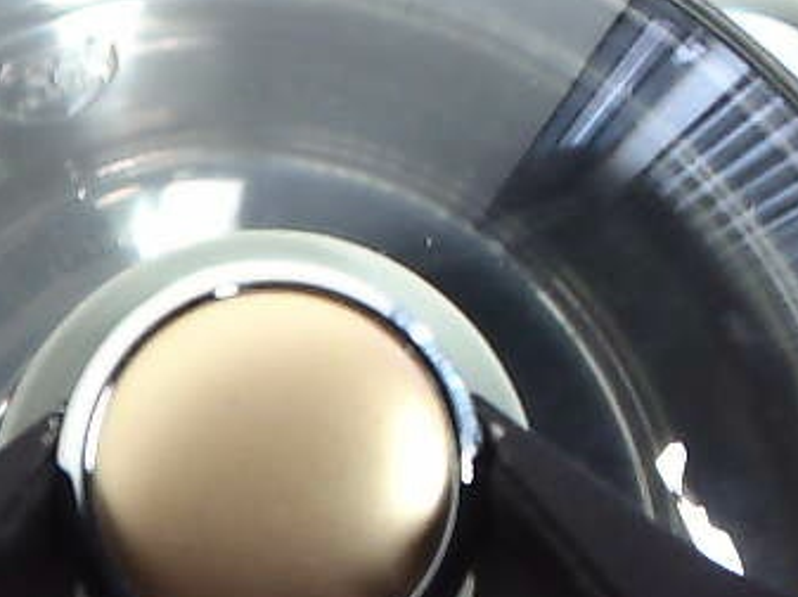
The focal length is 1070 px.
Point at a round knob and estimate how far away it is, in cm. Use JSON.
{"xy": [278, 470], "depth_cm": 10.3}
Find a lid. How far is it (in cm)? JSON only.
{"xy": [114, 79], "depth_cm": 19.3}
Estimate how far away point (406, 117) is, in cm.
19.5
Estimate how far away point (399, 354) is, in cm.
10.6
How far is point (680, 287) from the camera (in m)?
0.191
